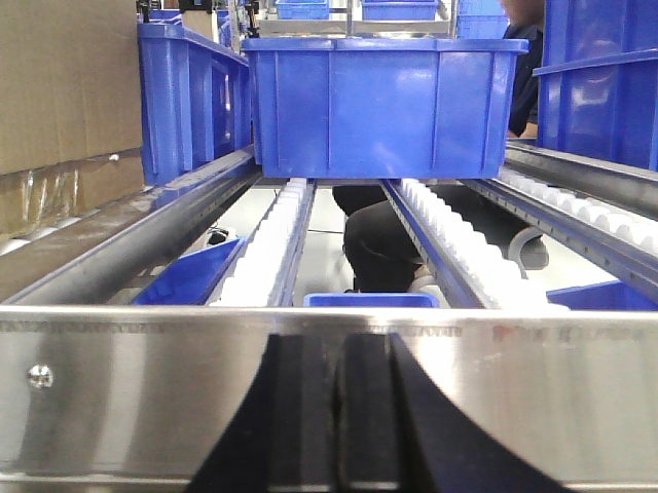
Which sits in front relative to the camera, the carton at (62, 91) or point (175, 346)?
Point (175, 346).
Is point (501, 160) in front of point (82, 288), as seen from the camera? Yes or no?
No.
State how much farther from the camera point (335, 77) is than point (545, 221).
91 millimetres.
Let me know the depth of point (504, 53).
621 millimetres.
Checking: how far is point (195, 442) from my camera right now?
188 millimetres.
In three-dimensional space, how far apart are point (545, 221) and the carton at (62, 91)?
470 millimetres.
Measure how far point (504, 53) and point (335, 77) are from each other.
206 millimetres.
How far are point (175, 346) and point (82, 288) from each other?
120 millimetres.
